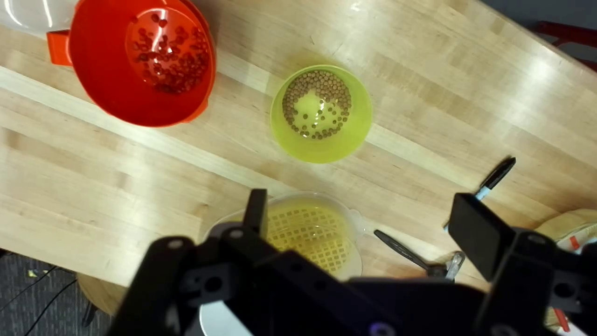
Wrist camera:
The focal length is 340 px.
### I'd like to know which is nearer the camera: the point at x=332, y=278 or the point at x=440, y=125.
The point at x=332, y=278

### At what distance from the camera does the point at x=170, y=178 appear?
47.7 cm

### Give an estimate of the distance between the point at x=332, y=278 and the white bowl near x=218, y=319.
41.7 cm

